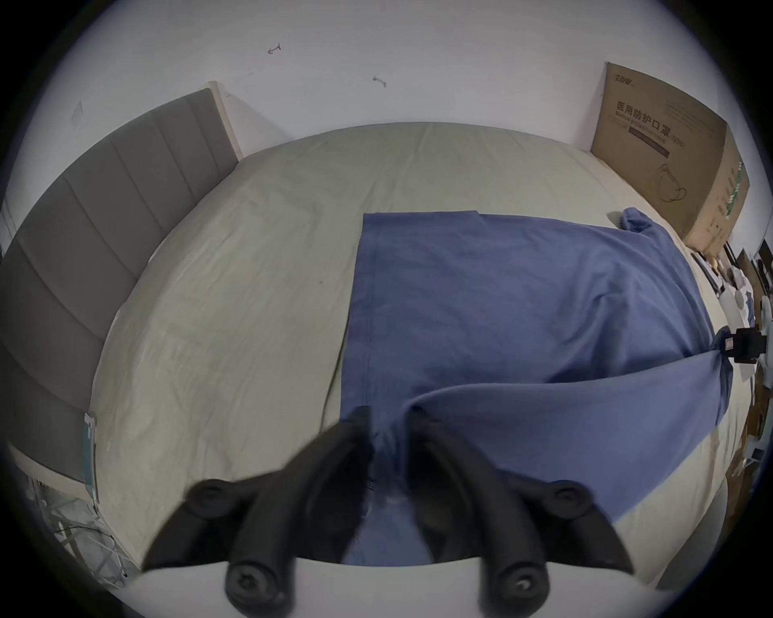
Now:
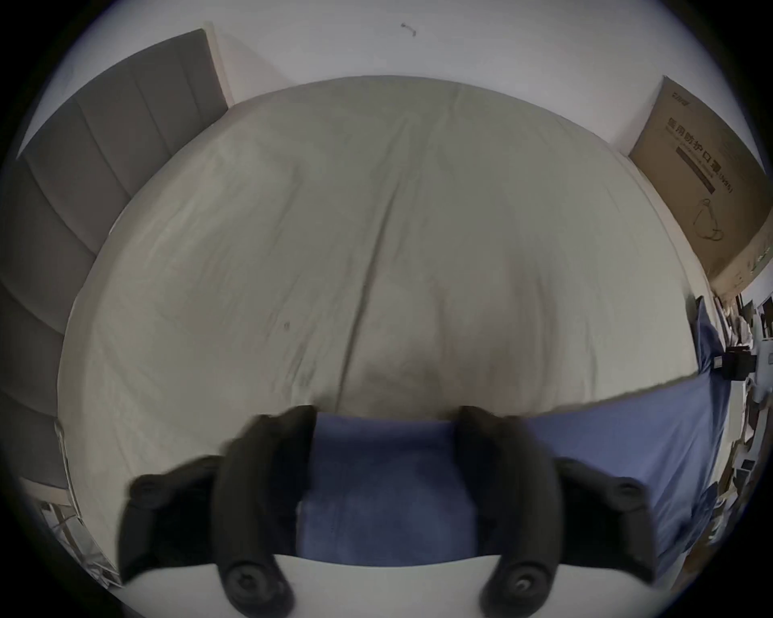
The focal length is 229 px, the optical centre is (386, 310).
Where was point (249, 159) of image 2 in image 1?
[280, 198]
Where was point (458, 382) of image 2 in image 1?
[419, 295]
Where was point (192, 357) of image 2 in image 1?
[258, 306]
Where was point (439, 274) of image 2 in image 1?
[406, 249]
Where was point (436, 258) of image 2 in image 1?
[405, 242]
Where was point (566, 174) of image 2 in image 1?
[505, 183]
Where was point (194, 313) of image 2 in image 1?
[259, 284]
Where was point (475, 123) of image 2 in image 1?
[437, 159]
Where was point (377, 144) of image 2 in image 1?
[368, 184]
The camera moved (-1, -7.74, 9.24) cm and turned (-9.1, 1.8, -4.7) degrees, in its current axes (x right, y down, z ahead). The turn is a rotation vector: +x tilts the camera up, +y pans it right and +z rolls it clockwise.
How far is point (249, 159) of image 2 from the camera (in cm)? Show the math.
Match in image 1: (280, 198)
Lens distortion: too large to triangulate
Depth by eye ≈ 20.3 cm
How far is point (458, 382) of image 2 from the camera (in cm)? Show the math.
Match in image 1: (419, 295)
Lens distortion: small
Corrected for the turn = (419, 295) rotated by (9.1, -1.8, 4.7) degrees = (415, 260)
Parallax in y = 260 - 382 = -122 px
Pixels from centre = 260 - 310 = -50 px
Depth = (focal length · move down - pixels from centre · move ahead) / parallax = (229 · (-7.74) - (-50) · 9.24) / (-122) = (-1772.46 - (-462)) / (-122) = -1310.46 / (-122) = 10.7 cm
